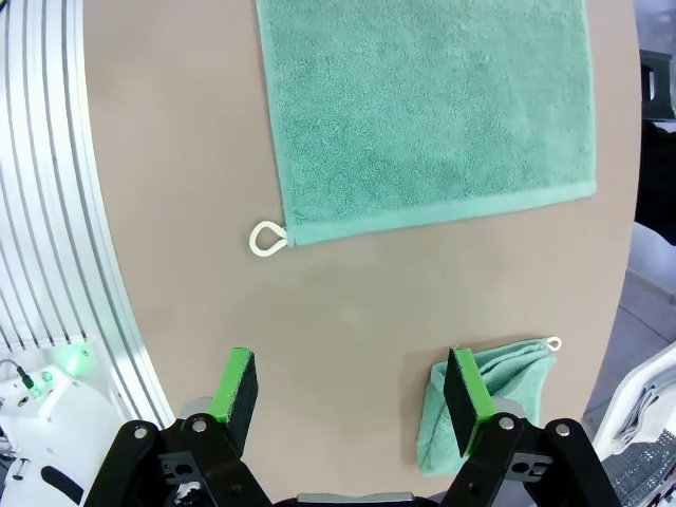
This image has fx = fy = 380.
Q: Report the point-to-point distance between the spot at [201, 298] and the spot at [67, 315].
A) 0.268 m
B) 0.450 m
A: A
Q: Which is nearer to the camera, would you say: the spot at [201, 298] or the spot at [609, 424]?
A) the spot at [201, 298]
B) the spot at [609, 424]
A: A
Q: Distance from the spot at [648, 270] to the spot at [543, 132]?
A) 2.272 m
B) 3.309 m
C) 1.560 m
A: A
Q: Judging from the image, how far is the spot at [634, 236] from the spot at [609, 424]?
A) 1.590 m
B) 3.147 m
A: A
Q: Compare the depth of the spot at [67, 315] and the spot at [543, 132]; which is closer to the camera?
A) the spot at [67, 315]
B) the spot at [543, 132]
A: B
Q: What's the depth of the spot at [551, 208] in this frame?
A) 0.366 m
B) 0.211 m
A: A
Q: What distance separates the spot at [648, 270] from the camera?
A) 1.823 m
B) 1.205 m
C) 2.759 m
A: A
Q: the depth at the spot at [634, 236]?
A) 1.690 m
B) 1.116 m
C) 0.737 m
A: A
